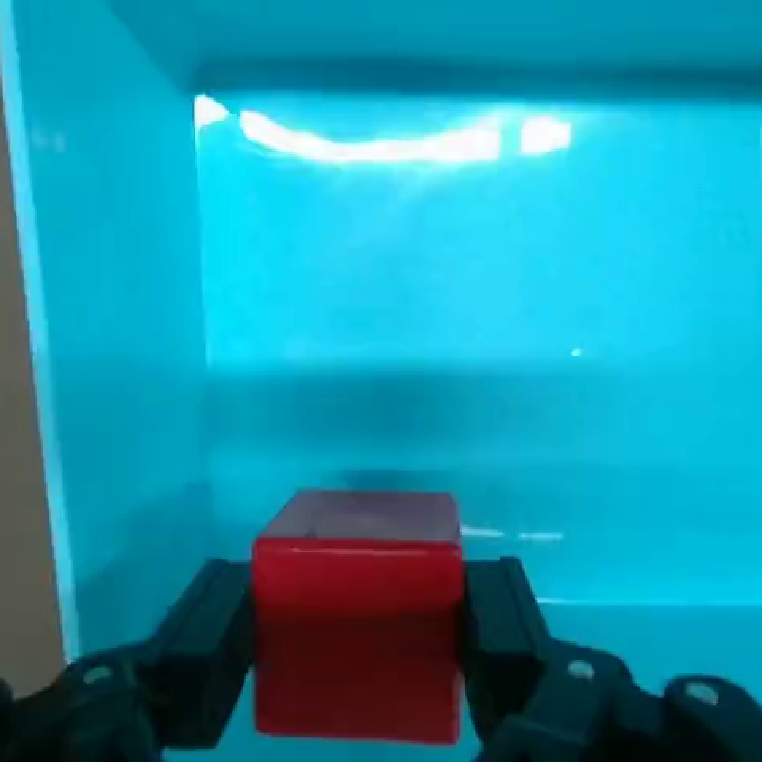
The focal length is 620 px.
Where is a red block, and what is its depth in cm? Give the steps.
Pixel: (357, 570)
Opposite edges: (258, 613), (456, 618)
Apparent size = sqrt((456 - 258)^2 + (618 - 613)^2) = 198 px
Physical size: about 4.1 cm
Depth = focal length * physical size / apparent size = 620 * 4.1 / 198 = 12.8 cm
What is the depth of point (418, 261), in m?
0.237
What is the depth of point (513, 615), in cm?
11.6
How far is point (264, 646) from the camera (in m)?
0.128
